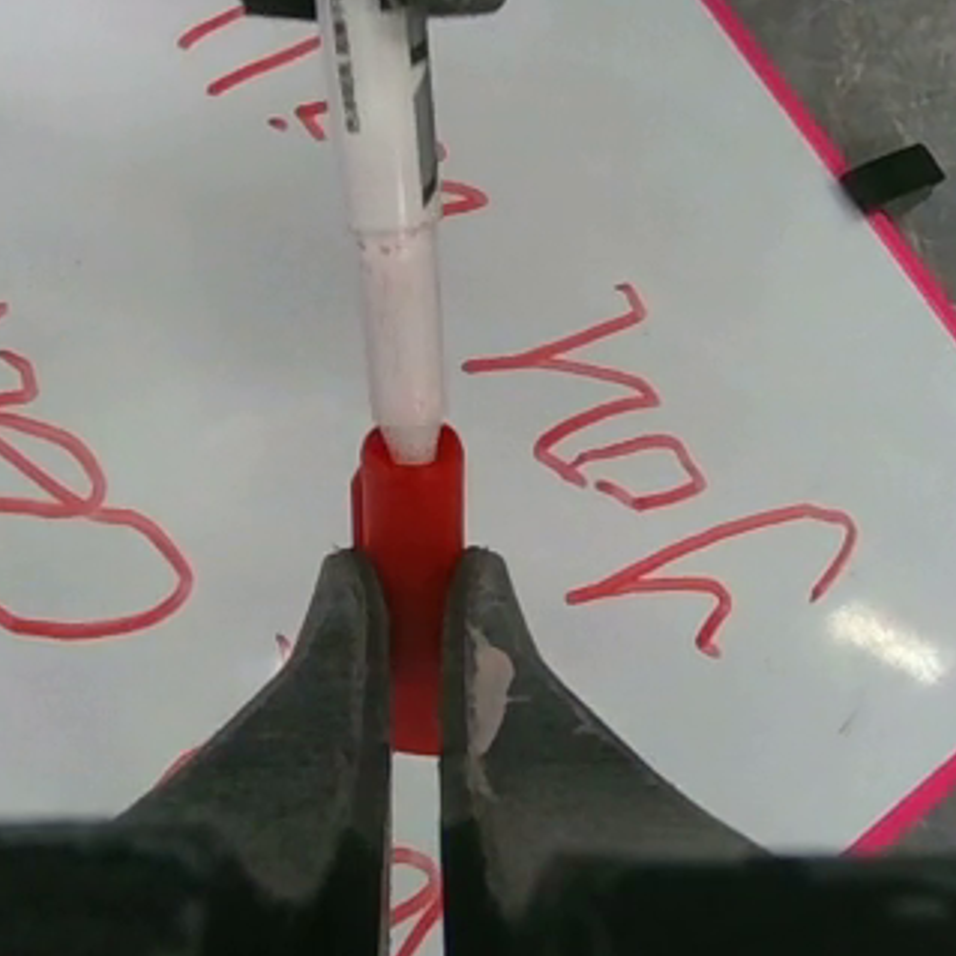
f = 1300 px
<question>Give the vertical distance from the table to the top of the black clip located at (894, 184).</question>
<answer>29 mm</answer>
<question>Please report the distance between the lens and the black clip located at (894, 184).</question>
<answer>359 mm</answer>
